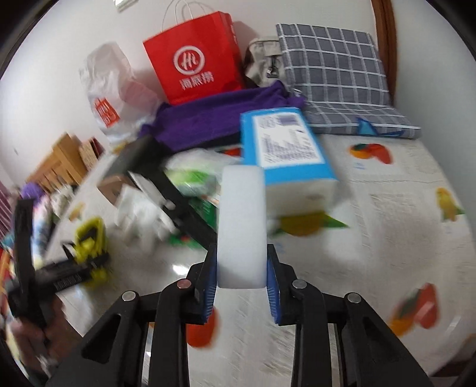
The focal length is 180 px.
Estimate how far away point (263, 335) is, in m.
0.130
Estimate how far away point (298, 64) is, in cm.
30.0
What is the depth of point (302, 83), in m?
0.324
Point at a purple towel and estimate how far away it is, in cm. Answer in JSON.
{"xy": [190, 124], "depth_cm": 41.1}
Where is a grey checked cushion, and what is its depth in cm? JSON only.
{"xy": [334, 66], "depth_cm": 29.0}
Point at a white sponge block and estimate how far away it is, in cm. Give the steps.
Pixel: (242, 216)
Edges: (218, 227), (266, 227)
Span in pixels = 266 - 218 = 48 px
Physical span ≈ 2.8 cm
Distance from the camera = focal length * physical span / span in pixels = 180 * 2.8 / 48 = 10.5 cm
